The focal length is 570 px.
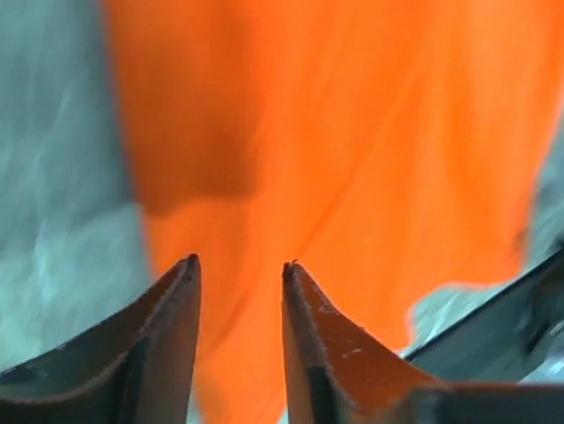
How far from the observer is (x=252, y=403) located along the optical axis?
0.777ft

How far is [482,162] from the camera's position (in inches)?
10.33

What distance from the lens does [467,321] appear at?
358 mm

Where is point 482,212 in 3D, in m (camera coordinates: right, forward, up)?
(0.097, 0.279, 0.000)

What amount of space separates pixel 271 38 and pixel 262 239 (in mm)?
72

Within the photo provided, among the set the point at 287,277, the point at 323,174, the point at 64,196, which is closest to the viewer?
the point at 287,277

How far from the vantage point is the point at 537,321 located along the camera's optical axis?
0.42 metres

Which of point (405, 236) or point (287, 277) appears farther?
point (405, 236)

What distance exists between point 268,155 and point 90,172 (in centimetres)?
5.8

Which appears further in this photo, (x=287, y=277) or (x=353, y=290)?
(x=353, y=290)

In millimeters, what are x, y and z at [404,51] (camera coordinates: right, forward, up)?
(43, 201, 57)

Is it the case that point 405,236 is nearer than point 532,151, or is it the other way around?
point 405,236

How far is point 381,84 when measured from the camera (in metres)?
0.20

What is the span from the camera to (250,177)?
188 millimetres

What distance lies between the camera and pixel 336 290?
0.24 metres

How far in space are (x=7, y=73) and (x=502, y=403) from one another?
0.13 meters

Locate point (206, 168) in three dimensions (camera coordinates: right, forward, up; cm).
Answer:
(-2.3, 17.4, 1.3)

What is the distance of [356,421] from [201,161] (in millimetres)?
135

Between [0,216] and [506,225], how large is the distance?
0.24 meters

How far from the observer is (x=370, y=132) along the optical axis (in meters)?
0.21

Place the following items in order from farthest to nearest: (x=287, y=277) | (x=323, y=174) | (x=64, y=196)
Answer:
(x=323, y=174) > (x=64, y=196) > (x=287, y=277)

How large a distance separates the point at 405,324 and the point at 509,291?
0.13 metres

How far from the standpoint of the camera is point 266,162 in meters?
0.19
